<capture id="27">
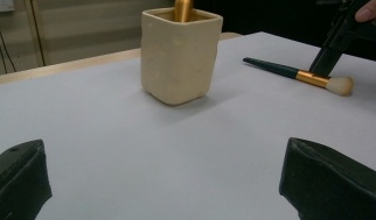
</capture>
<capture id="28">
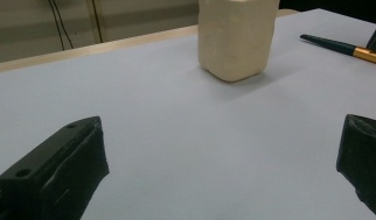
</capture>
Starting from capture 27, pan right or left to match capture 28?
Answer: Left.
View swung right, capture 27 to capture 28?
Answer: No.
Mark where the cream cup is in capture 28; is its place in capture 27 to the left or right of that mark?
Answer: Left.
